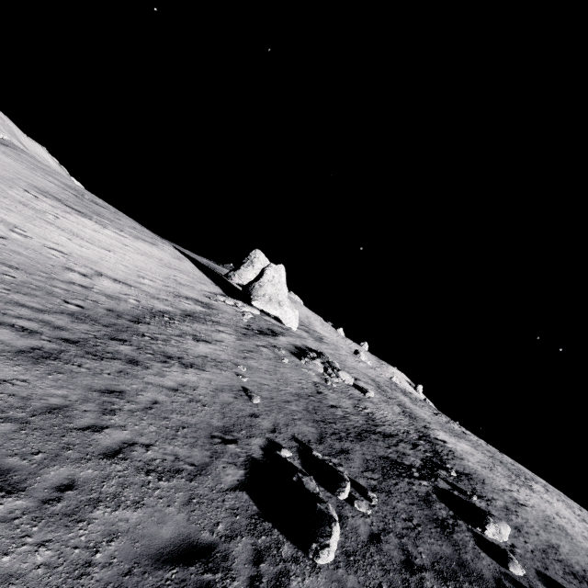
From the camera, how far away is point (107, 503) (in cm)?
595

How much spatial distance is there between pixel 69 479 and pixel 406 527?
31.9 feet

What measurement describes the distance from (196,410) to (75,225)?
2165 cm

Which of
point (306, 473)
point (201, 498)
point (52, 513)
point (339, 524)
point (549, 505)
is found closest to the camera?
point (52, 513)

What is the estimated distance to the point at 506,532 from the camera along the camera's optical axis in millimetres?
11570

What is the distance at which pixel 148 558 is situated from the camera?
5.32 meters

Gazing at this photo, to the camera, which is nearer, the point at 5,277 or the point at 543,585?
the point at 543,585

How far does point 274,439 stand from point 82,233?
886 inches

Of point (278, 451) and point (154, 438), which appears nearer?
point (154, 438)

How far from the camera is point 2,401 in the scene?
7188 mm

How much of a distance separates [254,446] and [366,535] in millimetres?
4166

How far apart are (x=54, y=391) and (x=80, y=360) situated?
2.12m

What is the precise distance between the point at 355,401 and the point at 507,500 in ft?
29.6

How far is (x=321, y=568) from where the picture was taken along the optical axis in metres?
6.71

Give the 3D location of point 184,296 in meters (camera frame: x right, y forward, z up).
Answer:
(-8.73, 23.39, -0.18)

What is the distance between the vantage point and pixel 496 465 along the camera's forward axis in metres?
22.4

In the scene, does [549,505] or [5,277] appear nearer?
[5,277]

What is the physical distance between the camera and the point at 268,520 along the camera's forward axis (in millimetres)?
7406

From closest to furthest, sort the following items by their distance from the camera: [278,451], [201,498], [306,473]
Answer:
[201,498] < [306,473] < [278,451]

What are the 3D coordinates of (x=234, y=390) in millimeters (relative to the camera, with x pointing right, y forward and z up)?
(-2731, 13547, -4466)

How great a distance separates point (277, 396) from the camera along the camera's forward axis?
15.0 m

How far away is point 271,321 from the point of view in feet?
99.3

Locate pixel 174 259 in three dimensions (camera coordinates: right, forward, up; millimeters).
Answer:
(-13611, 33375, 3911)
